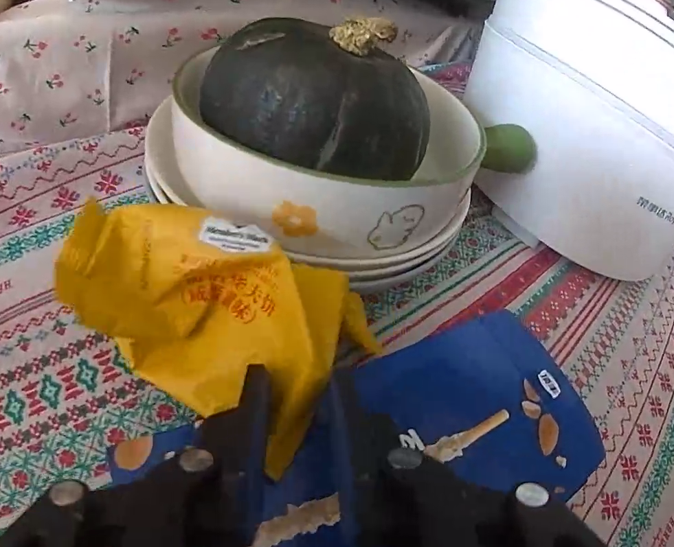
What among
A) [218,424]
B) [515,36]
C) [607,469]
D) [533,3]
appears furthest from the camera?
[515,36]

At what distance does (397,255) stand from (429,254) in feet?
0.067

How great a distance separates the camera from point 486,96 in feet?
0.833

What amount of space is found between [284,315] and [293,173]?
48 mm

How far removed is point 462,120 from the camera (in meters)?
0.202

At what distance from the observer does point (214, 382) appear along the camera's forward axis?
0.122m

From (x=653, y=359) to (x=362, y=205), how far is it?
23.7 cm

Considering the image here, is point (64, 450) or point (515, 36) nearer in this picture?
point (64, 450)

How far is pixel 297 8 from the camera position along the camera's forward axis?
0.266 meters

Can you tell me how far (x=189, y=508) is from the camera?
0.062m

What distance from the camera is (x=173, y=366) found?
0.128 metres

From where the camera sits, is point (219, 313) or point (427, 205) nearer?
point (219, 313)

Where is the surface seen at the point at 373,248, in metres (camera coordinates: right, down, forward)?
(0.014, -0.009, 0.162)

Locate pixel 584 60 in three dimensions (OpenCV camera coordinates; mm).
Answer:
(139, -115, 181)

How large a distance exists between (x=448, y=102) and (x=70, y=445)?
9.44 inches

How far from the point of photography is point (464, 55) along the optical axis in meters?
0.398

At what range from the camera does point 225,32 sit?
0.248 meters

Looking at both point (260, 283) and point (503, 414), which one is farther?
point (503, 414)

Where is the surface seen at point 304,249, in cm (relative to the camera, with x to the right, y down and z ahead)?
(-1.2, -0.9, 15.4)

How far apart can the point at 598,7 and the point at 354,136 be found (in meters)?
0.166

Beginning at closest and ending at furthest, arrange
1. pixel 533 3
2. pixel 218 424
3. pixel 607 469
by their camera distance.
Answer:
pixel 218 424 < pixel 607 469 < pixel 533 3

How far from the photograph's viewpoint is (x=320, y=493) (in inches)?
4.51

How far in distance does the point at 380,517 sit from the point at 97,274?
0.108m
